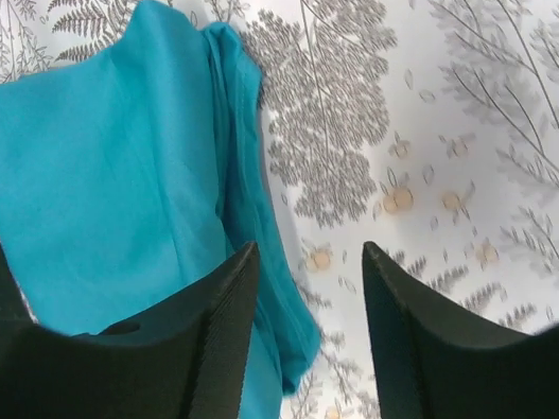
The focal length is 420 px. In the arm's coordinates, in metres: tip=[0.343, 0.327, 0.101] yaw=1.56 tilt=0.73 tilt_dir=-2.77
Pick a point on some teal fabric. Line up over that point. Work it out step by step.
Teal fabric: pixel (118, 164)
Where the gripper would land: (360, 203)
Offset right in the picture ≈ -0.135 m
Offset up in the picture ≈ 0.020 m
Picture right, in the arm's axes = (cos(yaw), sin(yaw)) = (cos(1.56), sin(1.56)) = (0.011, 1.000)
Picture up, in the arm's axes = (-sin(yaw), cos(yaw)) = (-1.000, 0.011)
Move = offset right × picture right + offset up × picture up = -0.135 × (0.011, 1.000) + 0.020 × (-1.000, 0.011) = (-0.021, -0.135) m
Target = tip + move = (0.343, 0.327) + (-0.021, -0.135) = (0.322, 0.192) m
Length of the move = √((-0.021)² + (-0.135)²) = 0.137 m
Lined up before moving (within 0.02 m)? 0.137 ≥ 0.02, so no
